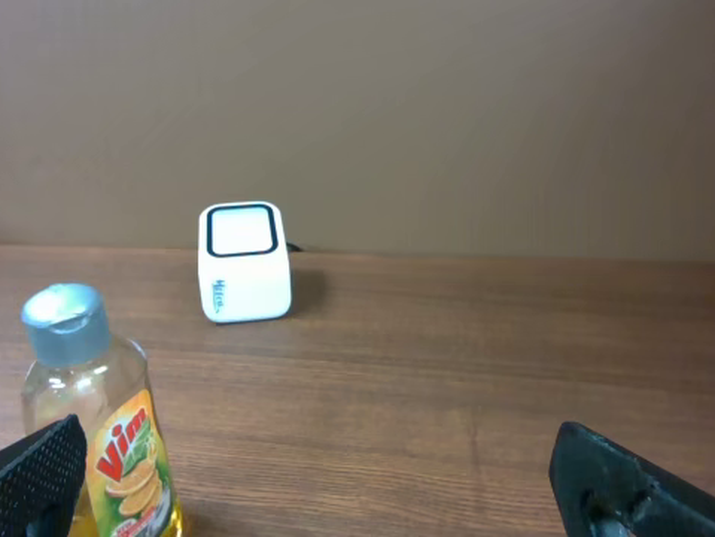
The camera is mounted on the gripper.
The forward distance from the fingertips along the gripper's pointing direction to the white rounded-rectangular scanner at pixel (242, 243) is 0.392 m.
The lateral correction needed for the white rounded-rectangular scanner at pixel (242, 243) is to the left.
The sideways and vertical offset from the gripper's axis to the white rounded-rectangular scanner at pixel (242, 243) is 0.081 m to the left and 0.114 m down.
